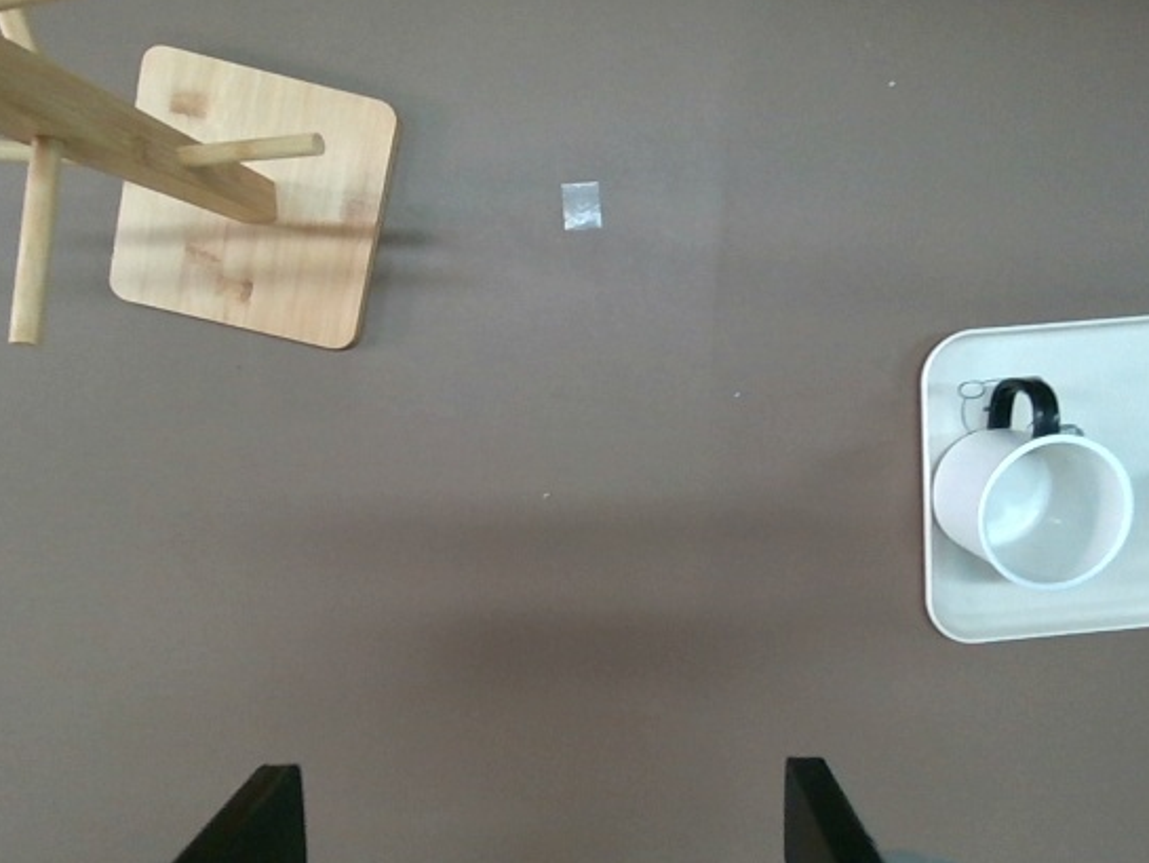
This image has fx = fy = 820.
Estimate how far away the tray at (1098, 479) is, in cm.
58.3
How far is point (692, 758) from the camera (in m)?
0.59
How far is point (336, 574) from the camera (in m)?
0.56
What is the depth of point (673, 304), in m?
0.54
